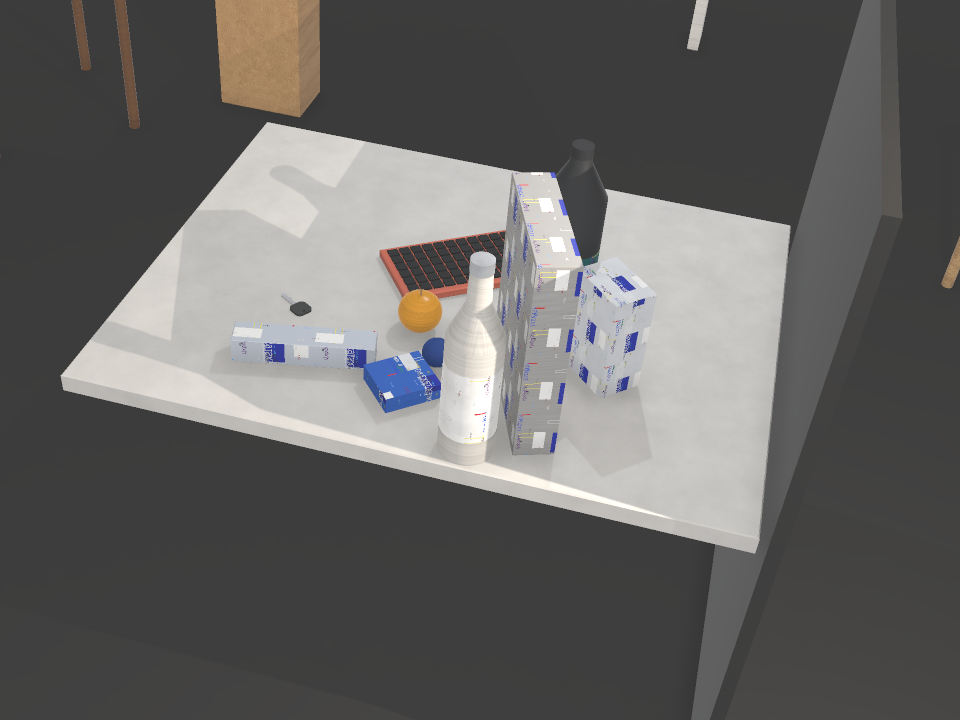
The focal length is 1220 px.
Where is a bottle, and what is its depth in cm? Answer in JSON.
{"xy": [472, 371], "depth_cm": 147.8}
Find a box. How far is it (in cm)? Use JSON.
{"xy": [611, 327], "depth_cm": 162.2}
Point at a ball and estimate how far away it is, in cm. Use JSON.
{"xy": [434, 352], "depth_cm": 169.7}
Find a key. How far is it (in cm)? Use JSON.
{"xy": [297, 306], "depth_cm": 180.4}
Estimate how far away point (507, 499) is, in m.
2.397
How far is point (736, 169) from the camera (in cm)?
344.1
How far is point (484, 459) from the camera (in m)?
1.586
